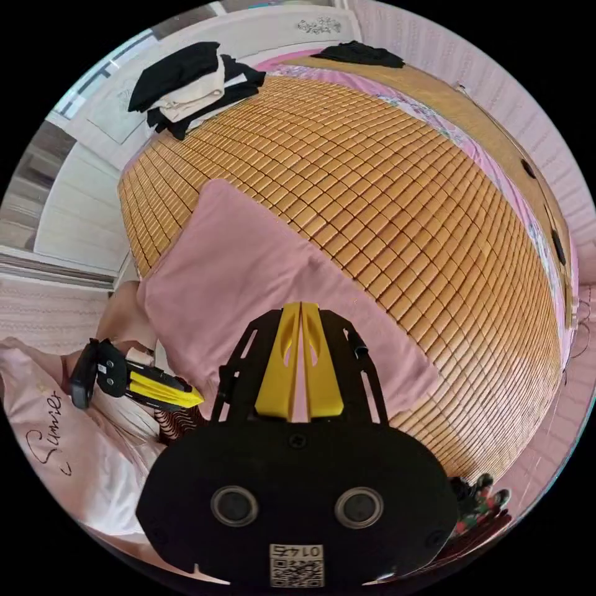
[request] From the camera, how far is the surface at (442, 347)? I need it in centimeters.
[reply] 22.3 cm.
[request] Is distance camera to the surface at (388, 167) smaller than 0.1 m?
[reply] No.
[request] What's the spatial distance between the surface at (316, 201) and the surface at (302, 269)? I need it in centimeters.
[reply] 12.4 cm.
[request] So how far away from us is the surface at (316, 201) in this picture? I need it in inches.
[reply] 10.4 in.
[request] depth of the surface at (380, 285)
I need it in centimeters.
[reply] 24.3 cm.
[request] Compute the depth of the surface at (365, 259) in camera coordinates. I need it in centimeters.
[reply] 24.8 cm.
